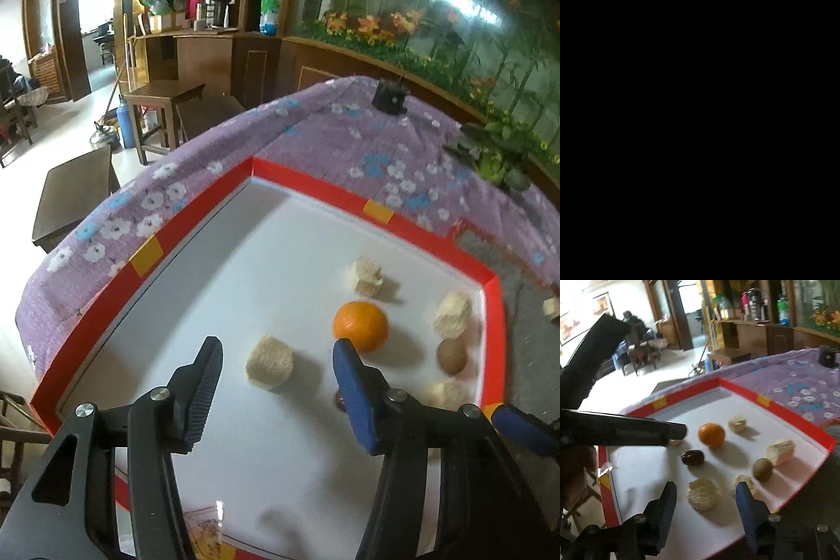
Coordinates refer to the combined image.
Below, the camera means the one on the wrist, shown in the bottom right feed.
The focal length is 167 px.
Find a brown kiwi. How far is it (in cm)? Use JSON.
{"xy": [763, 470], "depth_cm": 16.0}
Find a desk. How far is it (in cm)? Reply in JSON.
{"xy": [810, 382], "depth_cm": 31.8}
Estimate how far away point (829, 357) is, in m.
0.348
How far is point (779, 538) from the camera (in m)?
0.060
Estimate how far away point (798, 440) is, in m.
0.203
